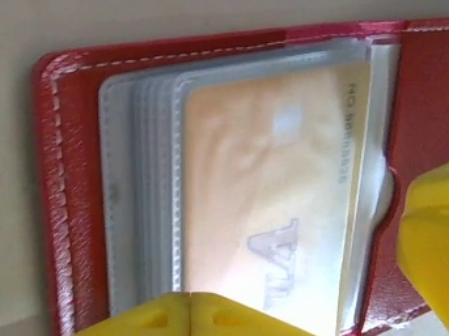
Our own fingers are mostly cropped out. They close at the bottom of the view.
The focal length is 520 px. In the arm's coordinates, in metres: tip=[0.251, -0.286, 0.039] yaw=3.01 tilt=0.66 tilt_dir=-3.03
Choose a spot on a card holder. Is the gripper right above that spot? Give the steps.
Card holder: at (58, 208)
Where the gripper would land: (160, 294)
Error right in the image ≈ -0.017 m
Error up in the image ≈ 0.022 m
Image right, in the arm's axes = (cos(yaw), sin(yaw)) = (cos(3.01), sin(3.01)) = (-0.991, 0.131)
Image up, in the arm's axes = (-sin(yaw), cos(yaw)) = (-0.131, -0.991)
Move = error right × image right + error up × image up = -0.017 × (-0.991, 0.131) + 0.022 × (-0.131, -0.991) = (0.014, -0.024) m
Target = tip + move = (0.251, -0.286) + (0.014, -0.024) = (0.265, -0.310) m
Distance to move = √(0.014² + (-0.024)²) = 0.028 m
Lined up (within 0.02 m)? 0.028 ≥ 0.02, so no
